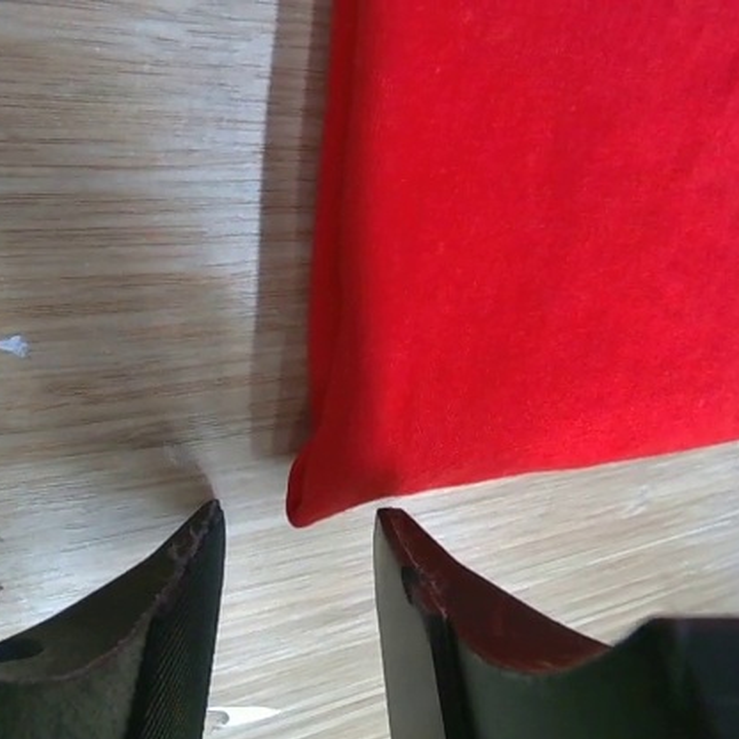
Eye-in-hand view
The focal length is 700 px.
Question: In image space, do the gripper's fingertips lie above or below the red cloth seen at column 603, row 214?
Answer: below

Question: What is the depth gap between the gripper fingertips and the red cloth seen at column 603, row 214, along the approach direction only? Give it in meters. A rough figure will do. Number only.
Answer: 0.03

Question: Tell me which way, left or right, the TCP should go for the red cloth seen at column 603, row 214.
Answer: right

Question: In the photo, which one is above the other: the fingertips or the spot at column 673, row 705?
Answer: the fingertips

